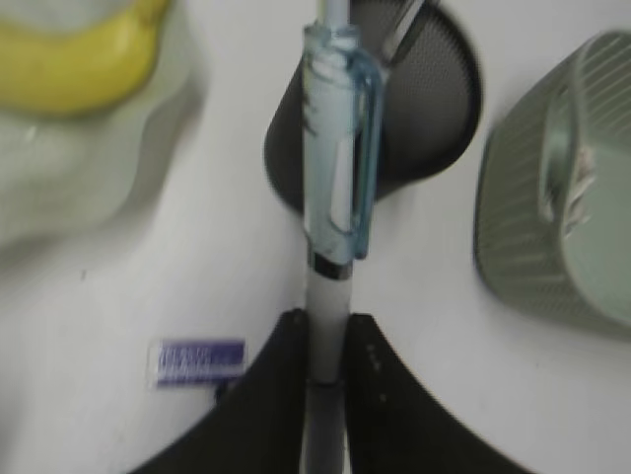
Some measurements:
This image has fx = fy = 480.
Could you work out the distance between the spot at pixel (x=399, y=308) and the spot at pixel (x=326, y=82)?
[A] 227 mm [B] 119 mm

[A] 227 mm

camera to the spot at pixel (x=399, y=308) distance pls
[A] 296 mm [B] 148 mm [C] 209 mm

[A] 296 mm

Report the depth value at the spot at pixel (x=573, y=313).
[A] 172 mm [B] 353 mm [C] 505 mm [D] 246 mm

[D] 246 mm

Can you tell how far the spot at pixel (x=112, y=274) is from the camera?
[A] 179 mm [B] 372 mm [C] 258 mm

[C] 258 mm

